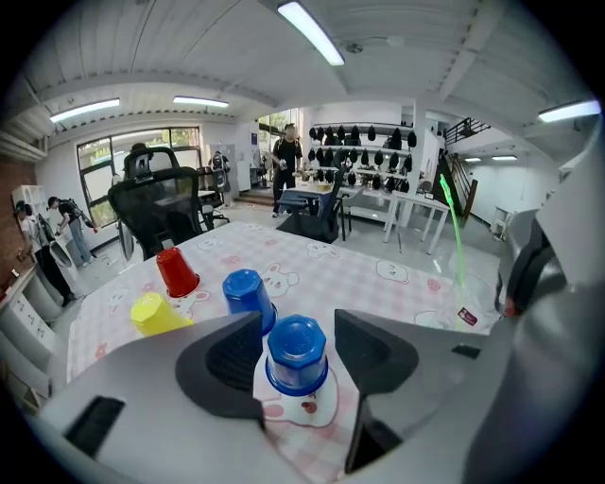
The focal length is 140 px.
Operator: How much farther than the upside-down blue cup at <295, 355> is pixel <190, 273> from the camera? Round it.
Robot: Estimated 15 cm.
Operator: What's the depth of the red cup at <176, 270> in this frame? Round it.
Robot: 20 cm.
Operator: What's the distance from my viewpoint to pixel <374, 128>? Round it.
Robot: 197 cm, roughly.
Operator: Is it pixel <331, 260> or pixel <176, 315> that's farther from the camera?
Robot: Pixel <331, 260>, I'd say.
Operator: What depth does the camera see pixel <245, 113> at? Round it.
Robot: 343 cm or so.
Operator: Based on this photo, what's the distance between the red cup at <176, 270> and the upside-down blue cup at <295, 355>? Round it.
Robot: Somewhere around 25 cm.
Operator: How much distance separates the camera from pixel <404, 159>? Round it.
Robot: The camera is 198 cm from pixel <404, 159>.
